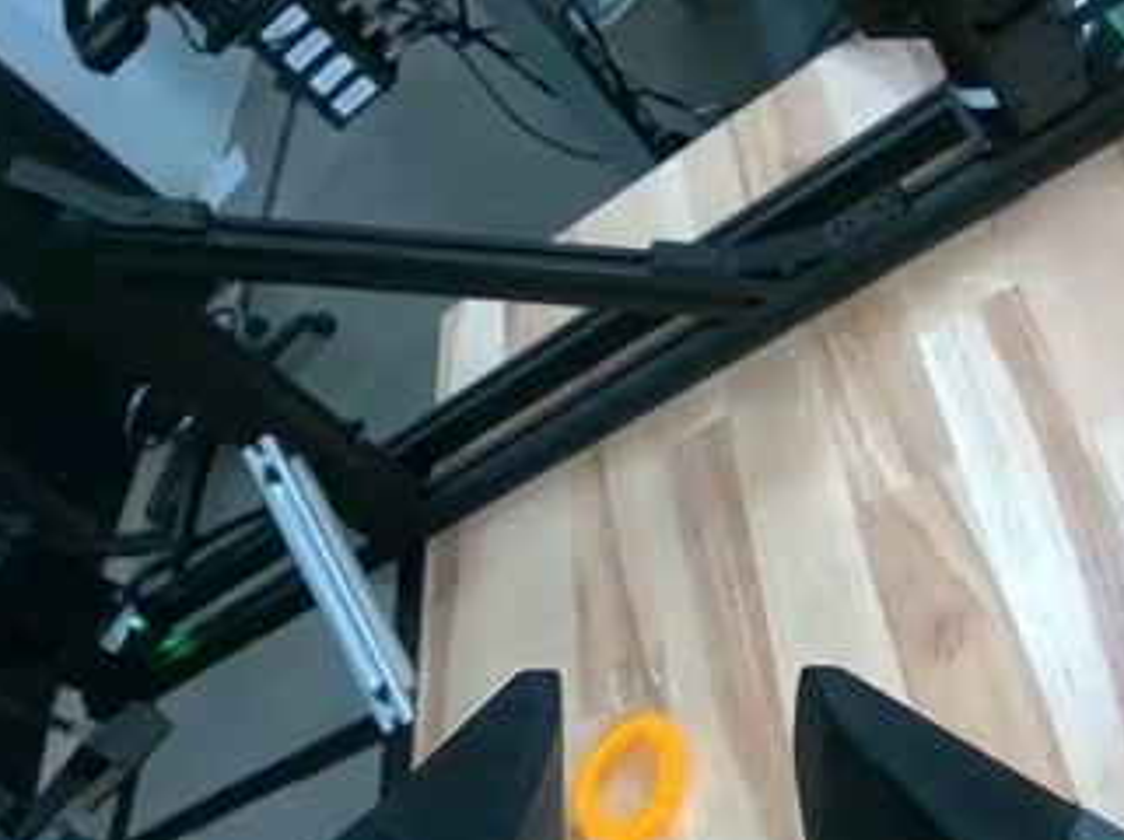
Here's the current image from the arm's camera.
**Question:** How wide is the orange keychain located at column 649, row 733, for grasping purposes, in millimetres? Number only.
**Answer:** 55

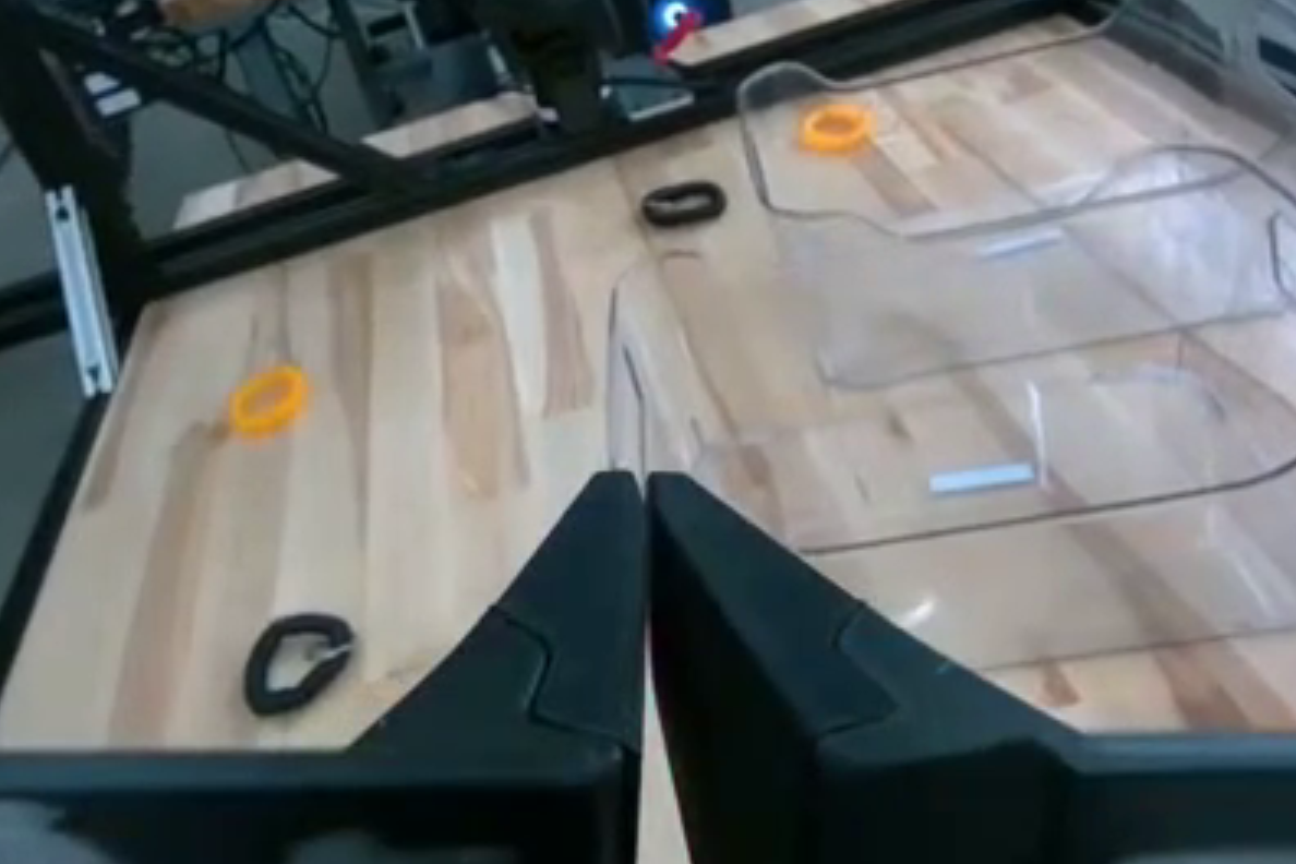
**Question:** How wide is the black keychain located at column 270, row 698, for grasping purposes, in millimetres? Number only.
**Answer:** 52

